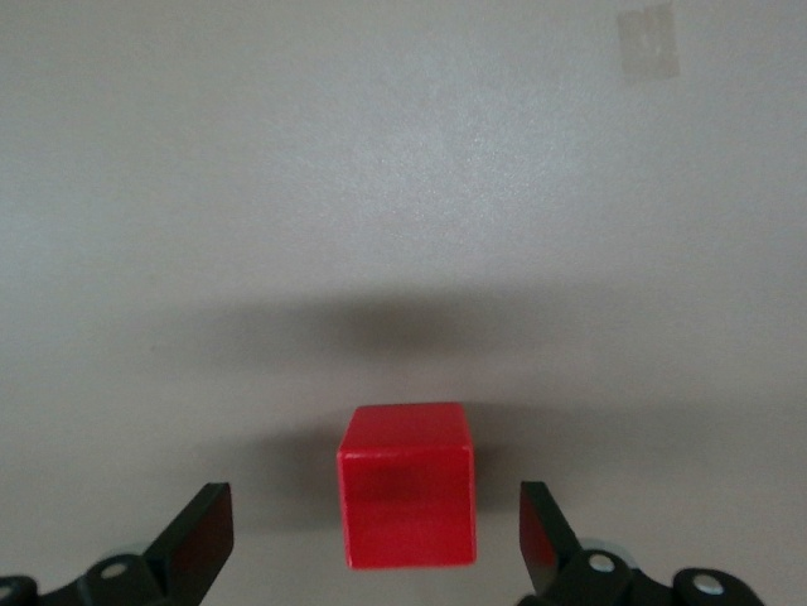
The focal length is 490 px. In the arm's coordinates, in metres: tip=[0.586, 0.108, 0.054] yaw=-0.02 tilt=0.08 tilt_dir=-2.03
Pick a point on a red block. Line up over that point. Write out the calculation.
Red block: pixel (409, 485)
Where the gripper would land: (381, 469)
Error right in the picture ≈ 0.010 m
Error up in the picture ≈ -0.006 m
Picture right, in the arm's axes = (cos(yaw), sin(yaw)) = (cos(-0.02), sin(-0.02)) = (1.000, -0.020)
Picture up, in the arm's axes = (-sin(yaw), cos(yaw)) = (0.020, 1.000)
Move = error right * picture right + error up * picture up = 0.010 * (1.000, -0.020) + (-0.006) * (0.020, 1.000) = (0.010, -0.006) m
Target = tip + move = (0.586, 0.108) + (0.010, -0.006) = (0.596, 0.102) m
Distance to move = sqrt(0.010^2 + (-0.006)^2) = 0.012 m
Lined up before moving (within 0.02 m)? 0.012 < 0.02, so yes
